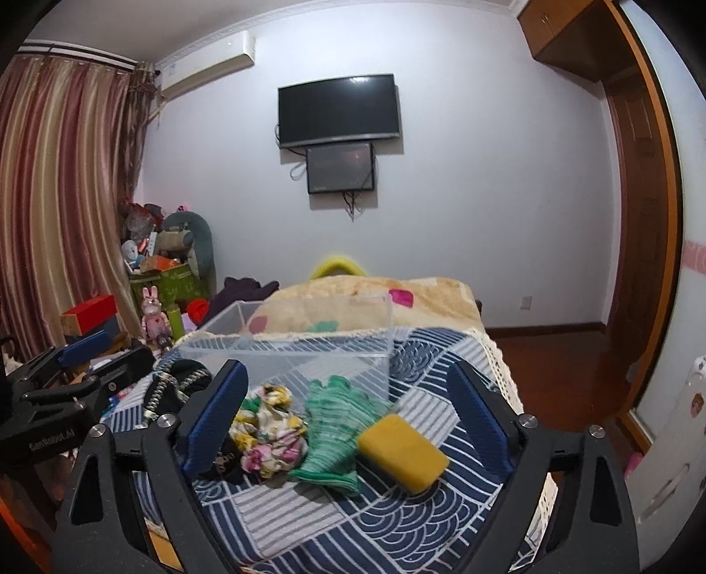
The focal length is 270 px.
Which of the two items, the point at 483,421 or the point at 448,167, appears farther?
the point at 448,167

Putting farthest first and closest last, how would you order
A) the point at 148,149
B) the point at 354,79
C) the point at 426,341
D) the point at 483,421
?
the point at 148,149, the point at 354,79, the point at 426,341, the point at 483,421

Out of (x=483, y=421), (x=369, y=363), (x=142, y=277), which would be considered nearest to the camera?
(x=483, y=421)

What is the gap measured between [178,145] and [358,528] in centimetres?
231.7

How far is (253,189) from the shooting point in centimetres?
161.2

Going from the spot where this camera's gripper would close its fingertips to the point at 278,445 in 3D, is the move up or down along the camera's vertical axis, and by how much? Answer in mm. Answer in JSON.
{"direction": "down", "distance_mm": 87}

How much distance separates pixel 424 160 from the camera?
1402 millimetres

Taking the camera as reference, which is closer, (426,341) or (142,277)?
(426,341)

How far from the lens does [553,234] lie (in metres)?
1.38

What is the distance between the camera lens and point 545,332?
5.153ft

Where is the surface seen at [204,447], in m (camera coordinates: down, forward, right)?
(0.049, 0.068, -0.045)

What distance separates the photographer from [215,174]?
161.2 cm

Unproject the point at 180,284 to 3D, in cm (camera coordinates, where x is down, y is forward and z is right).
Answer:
(-6.0, 150.8, -104.4)

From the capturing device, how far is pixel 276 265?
175.0cm

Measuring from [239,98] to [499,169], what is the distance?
1760 mm

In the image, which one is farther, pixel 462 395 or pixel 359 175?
pixel 359 175

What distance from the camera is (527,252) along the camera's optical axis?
145.1cm

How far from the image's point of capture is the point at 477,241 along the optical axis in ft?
4.91

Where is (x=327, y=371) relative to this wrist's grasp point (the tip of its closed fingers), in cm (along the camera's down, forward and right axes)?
(4.0, 13.2, -1.8)

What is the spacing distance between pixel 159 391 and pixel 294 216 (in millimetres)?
1526

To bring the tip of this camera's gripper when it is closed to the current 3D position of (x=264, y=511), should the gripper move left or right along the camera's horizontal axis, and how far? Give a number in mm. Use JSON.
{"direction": "left", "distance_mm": 64}

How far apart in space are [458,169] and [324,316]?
141.0 centimetres

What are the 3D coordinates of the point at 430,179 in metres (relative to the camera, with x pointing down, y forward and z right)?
(-0.659, 1.434, 0.498)

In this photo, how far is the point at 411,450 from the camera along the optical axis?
6.57 inches

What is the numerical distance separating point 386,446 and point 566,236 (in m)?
1.95

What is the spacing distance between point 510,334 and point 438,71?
179.4 cm

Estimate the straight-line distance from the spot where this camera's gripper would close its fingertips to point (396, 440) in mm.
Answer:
89
